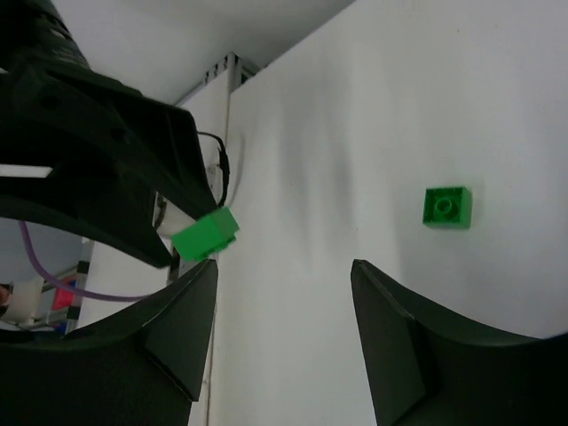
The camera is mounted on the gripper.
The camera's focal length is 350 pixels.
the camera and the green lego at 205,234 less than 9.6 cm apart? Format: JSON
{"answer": false}
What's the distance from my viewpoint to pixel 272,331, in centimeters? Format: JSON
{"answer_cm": 40.1}
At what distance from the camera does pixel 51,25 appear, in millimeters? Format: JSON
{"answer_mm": 209}
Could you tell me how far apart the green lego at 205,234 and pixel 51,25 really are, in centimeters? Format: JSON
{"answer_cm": 15.8}
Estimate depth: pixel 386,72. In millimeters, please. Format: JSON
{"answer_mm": 395}
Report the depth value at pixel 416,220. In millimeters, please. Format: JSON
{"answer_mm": 321}
